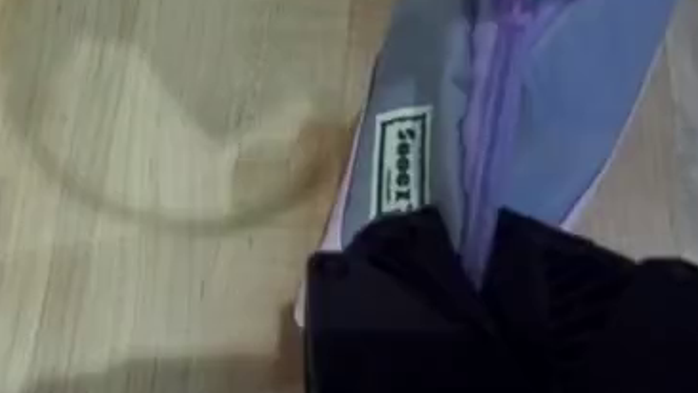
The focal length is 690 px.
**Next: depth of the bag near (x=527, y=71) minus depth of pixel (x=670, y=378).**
How much farther the bag near (x=527, y=71) is than pixel (x=670, y=378) from the camera: 5.9 centimeters.

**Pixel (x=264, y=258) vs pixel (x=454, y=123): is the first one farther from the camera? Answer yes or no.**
yes

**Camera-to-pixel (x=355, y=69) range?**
From the lens, pixel (x=355, y=69) is about 29.0 centimeters away.

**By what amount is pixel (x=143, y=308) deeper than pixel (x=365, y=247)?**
Subtracting the depth of pixel (x=365, y=247) from that of pixel (x=143, y=308) gives 8.1 centimeters.

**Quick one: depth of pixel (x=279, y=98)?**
From the lens, pixel (x=279, y=98) is about 28.3 centimeters away.

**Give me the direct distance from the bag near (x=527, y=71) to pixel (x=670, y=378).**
The bag near (x=527, y=71) and pixel (x=670, y=378) are 9.1 centimeters apart.

